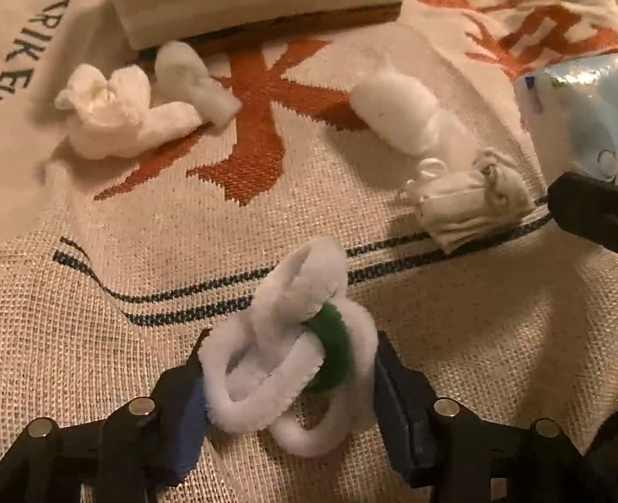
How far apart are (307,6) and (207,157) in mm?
140

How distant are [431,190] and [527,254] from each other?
5.5 cm

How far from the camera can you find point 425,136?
0.478 feet

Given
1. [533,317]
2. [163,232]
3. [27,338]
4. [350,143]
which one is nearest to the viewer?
[27,338]

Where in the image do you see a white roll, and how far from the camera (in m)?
(410, 116), 0.147 m

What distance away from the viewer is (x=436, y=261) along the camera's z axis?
0.474 feet

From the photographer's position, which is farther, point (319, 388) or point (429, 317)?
point (429, 317)

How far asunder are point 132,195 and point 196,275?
5.9 centimetres

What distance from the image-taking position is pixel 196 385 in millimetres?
85

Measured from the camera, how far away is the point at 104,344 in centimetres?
9.6

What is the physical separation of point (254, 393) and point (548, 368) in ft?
0.344

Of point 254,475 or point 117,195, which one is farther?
point 117,195

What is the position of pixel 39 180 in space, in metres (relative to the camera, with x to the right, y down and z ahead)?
(-0.149, -0.040, 0.153)

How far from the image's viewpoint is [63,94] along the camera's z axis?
133mm

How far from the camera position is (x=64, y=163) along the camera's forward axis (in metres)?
0.157

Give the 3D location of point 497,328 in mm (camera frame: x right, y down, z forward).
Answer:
(75, 30, 124)

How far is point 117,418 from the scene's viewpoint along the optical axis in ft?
0.220

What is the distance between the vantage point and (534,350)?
11.3 centimetres
